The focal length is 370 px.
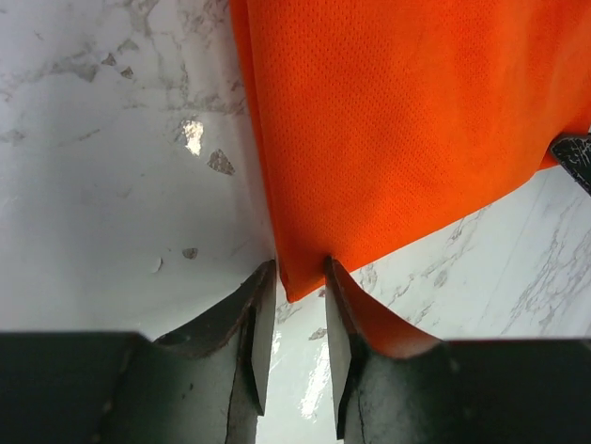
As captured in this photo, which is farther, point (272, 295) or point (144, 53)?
point (272, 295)

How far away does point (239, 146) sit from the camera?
125 millimetres

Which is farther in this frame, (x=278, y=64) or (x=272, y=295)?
(x=272, y=295)

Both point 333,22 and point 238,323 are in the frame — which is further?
point 333,22

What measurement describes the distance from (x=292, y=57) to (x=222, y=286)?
86 millimetres

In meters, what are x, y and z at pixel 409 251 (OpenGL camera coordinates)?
(0.062, -0.016, -0.199)

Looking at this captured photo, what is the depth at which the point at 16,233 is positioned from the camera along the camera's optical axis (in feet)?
0.331

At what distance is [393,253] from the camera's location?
193 mm

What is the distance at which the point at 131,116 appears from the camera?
10.5 centimetres

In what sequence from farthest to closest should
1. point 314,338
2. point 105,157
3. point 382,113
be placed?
point 314,338, point 382,113, point 105,157

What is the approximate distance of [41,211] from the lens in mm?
102

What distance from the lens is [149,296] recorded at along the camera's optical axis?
12.9cm

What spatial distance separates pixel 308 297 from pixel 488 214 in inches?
5.34

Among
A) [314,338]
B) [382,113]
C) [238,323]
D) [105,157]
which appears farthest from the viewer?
[314,338]

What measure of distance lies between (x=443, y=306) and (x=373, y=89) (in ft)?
0.570

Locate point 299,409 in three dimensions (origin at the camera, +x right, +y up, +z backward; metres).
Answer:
(0.002, -0.103, -0.202)

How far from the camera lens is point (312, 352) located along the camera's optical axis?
18.8 cm

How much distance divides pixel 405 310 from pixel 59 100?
198 mm

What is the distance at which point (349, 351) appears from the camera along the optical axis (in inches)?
2.97

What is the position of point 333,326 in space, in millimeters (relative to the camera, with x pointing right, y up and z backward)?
(11, -32, -111)

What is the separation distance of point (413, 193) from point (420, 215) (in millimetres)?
16

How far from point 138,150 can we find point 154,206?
1.8 cm

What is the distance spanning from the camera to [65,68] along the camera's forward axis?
93 millimetres
